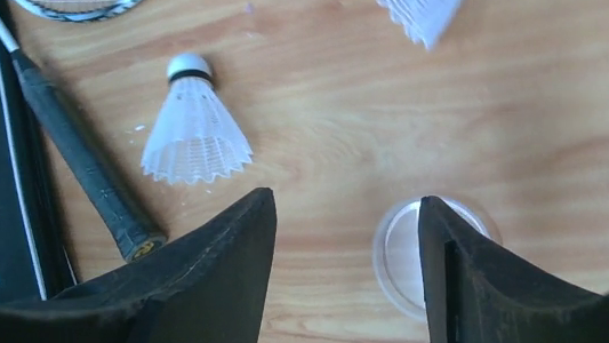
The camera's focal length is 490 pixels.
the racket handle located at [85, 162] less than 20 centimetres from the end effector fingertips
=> no
